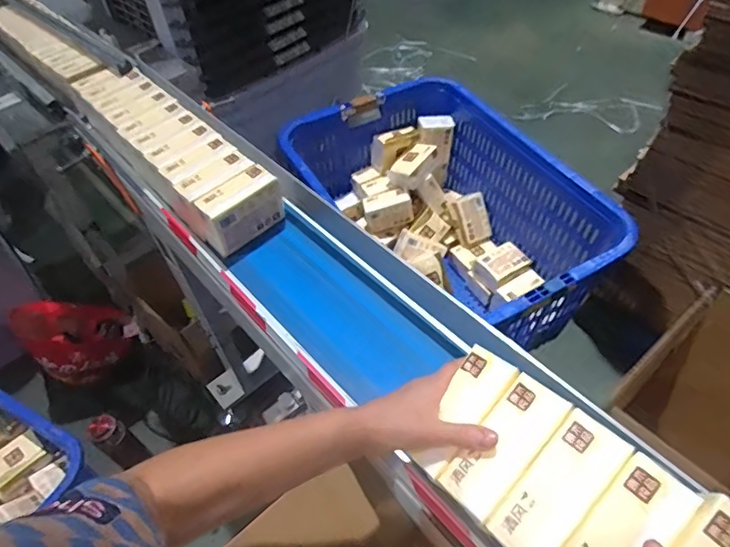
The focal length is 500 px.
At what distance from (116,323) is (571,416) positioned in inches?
52.27

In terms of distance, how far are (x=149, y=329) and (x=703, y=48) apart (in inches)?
58.61

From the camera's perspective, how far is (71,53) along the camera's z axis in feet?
3.154

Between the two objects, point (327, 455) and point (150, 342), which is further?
point (150, 342)

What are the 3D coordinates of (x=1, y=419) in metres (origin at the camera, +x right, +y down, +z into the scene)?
(-0.840, 0.337, 1.151)

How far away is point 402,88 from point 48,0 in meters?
1.039

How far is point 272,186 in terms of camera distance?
0.739m

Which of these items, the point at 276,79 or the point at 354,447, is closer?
the point at 354,447

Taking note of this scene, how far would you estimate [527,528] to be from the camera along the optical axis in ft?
1.213

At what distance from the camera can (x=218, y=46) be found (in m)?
1.263

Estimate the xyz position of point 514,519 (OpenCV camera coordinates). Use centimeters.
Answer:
(11.2, 18.5, 37.4)

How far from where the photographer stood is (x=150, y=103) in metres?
0.880

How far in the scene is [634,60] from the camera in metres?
2.330

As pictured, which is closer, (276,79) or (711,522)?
(711,522)

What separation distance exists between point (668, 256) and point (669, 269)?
0.126 feet

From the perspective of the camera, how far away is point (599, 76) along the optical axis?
7.902 feet

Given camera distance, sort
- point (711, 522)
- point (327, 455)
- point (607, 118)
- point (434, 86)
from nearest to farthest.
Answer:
point (711, 522)
point (327, 455)
point (434, 86)
point (607, 118)

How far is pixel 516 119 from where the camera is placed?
247.9cm

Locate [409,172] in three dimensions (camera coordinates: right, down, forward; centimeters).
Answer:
(11.2, -25.3, 125.1)

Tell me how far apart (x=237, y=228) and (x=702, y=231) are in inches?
43.32

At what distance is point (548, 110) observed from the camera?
231.2 cm

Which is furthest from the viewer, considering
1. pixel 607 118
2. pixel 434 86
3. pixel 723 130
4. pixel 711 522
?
pixel 607 118

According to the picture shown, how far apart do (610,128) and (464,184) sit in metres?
1.287
